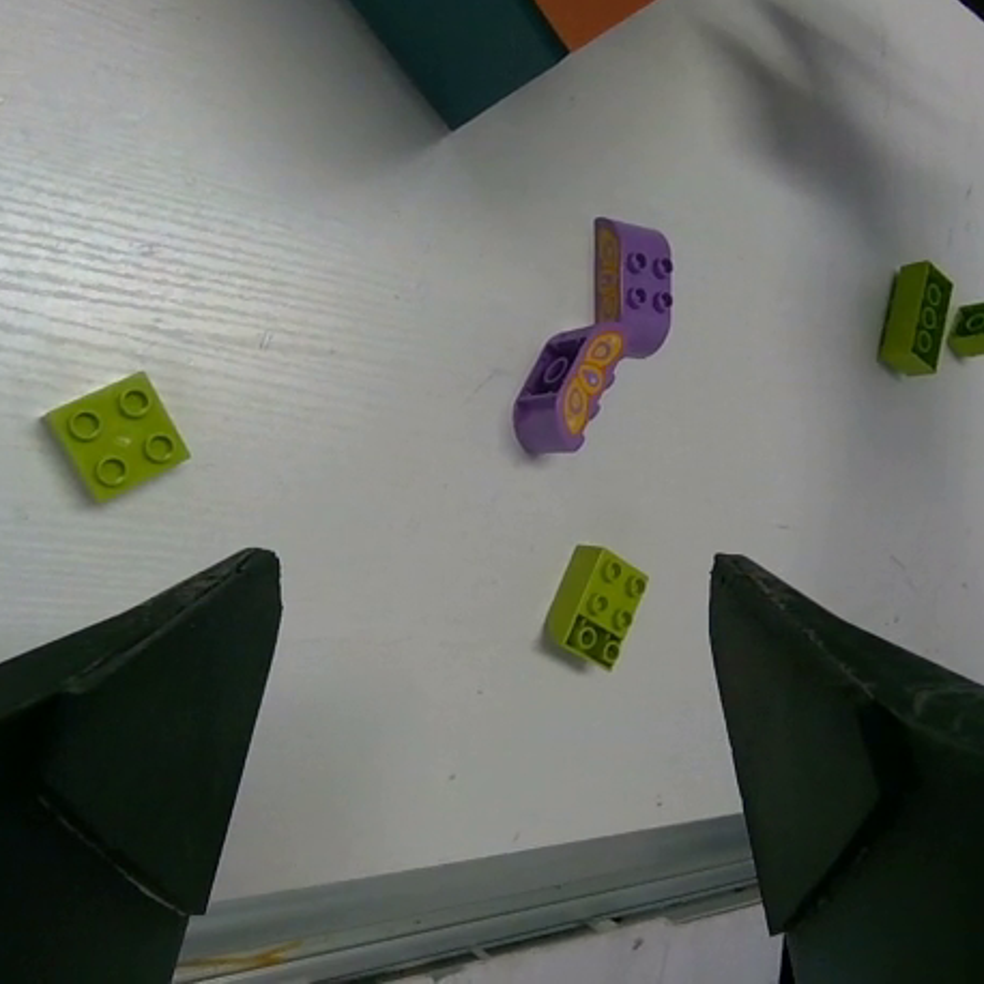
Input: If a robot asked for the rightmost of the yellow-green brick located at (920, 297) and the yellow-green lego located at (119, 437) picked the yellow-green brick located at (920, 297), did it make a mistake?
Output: no
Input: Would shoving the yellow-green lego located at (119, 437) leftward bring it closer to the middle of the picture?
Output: no
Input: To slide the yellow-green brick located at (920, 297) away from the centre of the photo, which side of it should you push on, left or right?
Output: left
